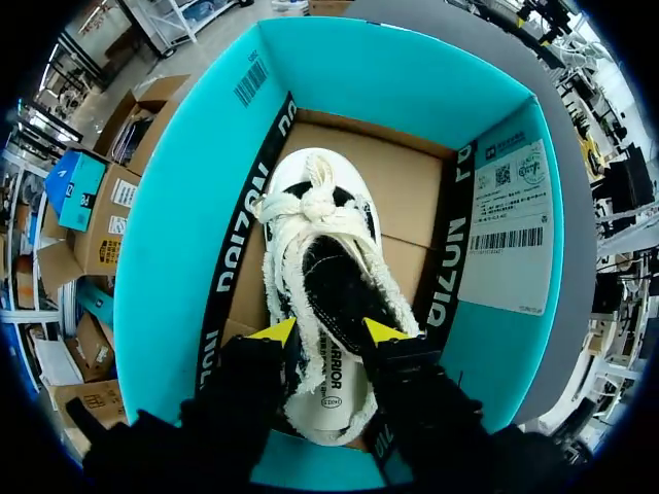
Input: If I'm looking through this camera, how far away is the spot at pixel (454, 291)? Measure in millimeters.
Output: 159
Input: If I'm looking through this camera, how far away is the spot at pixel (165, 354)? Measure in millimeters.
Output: 102
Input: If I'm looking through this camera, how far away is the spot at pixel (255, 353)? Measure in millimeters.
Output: 77
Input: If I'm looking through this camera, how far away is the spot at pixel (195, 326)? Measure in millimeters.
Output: 137
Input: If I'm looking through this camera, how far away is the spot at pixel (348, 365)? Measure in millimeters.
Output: 154
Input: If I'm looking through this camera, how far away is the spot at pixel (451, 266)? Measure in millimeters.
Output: 173
